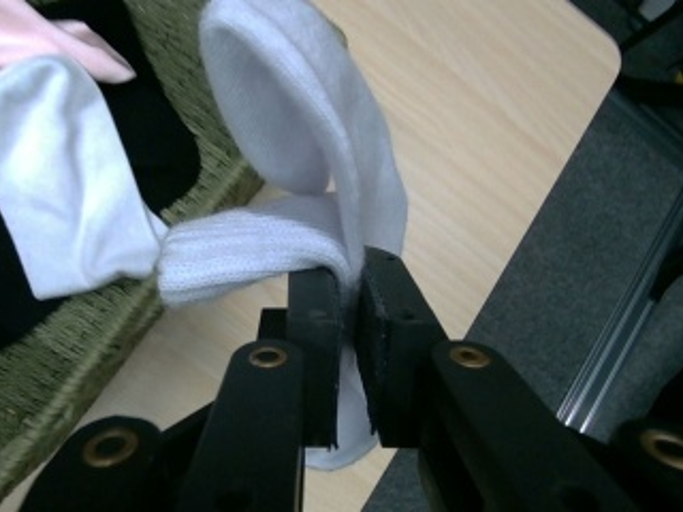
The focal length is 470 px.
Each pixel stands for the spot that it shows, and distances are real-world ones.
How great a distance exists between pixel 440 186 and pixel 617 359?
3.300 ft

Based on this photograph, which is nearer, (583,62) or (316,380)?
(316,380)

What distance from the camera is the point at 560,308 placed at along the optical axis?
3.632 feet

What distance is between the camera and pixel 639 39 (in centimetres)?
103.9

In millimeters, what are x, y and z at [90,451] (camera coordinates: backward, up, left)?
(-54, -24, 30)

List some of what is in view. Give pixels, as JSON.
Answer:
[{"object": "sock", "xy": [319, 161]}]

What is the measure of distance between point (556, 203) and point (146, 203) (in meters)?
1.055

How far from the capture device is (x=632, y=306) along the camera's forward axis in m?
1.159

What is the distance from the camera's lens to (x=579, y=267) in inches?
44.54

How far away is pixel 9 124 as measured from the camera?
0.242m

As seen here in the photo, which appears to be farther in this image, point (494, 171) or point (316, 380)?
point (494, 171)

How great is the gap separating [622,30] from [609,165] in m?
0.332

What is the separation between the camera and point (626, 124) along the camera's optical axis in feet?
3.956

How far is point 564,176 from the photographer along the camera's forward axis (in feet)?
3.755

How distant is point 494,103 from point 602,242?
3.055ft

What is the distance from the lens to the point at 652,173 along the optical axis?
121.2 cm

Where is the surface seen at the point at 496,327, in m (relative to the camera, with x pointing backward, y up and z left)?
(-1.061, -0.158, -0.339)

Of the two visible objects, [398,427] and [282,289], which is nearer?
[398,427]
